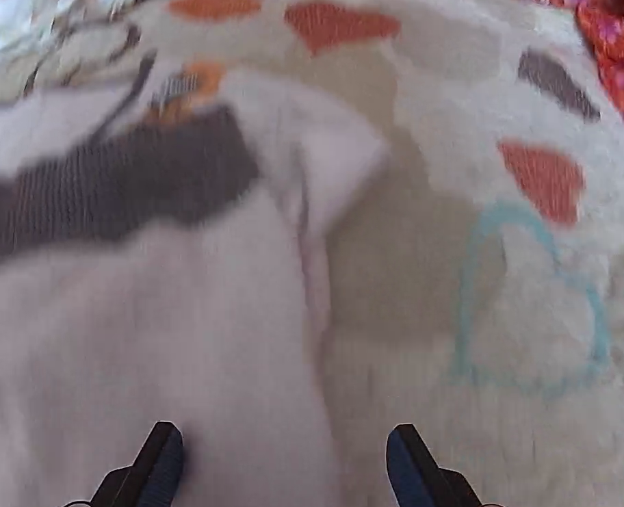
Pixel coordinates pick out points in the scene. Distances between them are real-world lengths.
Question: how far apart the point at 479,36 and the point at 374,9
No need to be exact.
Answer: 8 cm

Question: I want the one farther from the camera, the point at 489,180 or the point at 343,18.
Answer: the point at 343,18

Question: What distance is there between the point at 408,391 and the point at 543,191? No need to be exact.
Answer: 14 cm

